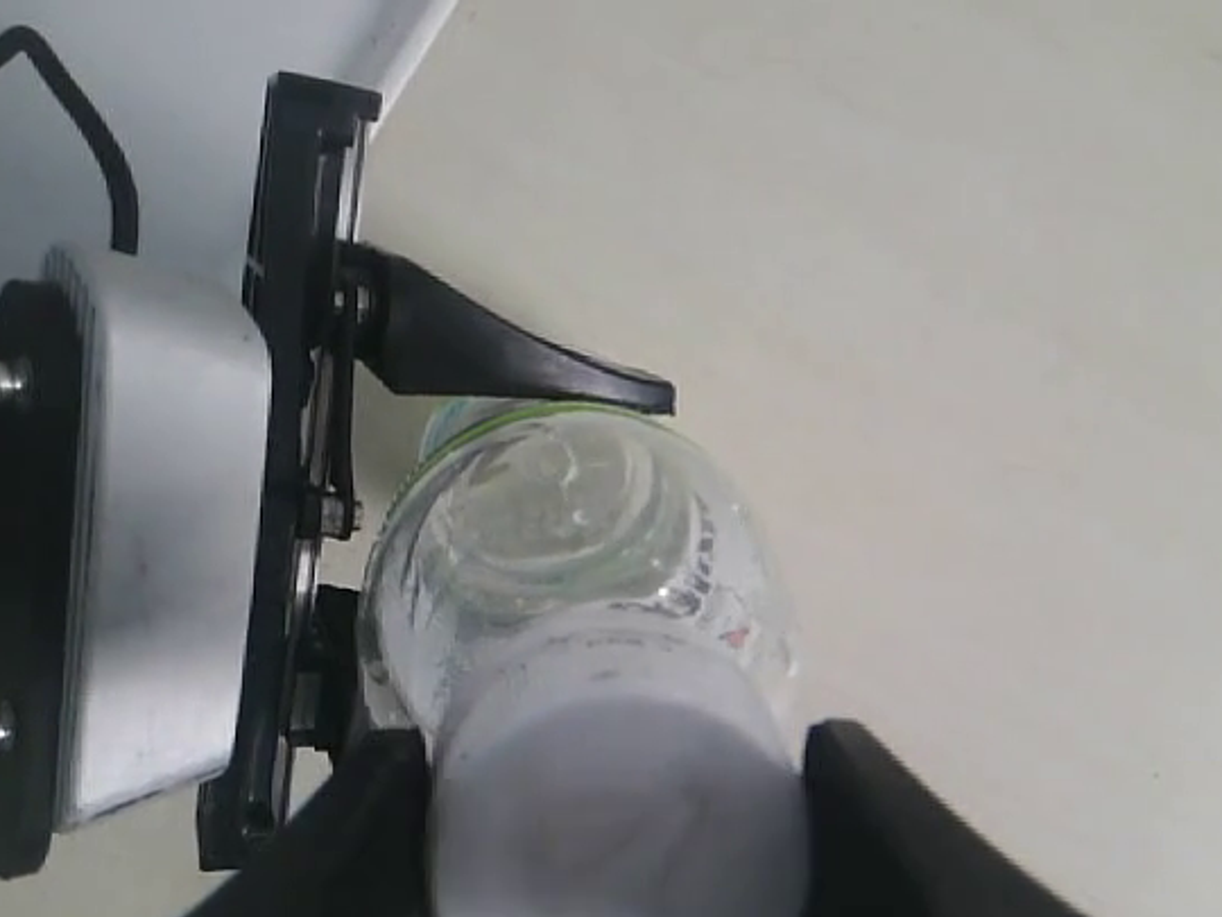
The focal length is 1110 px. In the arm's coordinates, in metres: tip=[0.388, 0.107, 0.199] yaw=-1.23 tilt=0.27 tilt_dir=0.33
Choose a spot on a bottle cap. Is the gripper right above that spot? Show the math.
Bottle cap: at (616, 850)
Spot straight below the gripper: (615, 811)
Offset right in the image ≈ -0.001 m
Offset up in the image ≈ 0.003 m
Image right, in the arm's axes = (cos(yaw), sin(yaw)) = (cos(-1.23), sin(-1.23)) = (0.334, -0.942)
Image up, in the arm's axes = (-sin(yaw), cos(yaw)) = (0.942, 0.334)
Move = offset right × image right + offset up × image up = -0.001 × (0.334, -0.942) + 0.003 × (0.942, 0.334) = (0.002, 0.002) m
Goal = tip + move = (0.388, 0.107) + (0.002, 0.002) = (0.390, 0.109) m
Length of the move = √(0.002² + 0.002²) = 0.003 m
Lined up (within 0.02 m)? 0.003 < 0.02, so yes
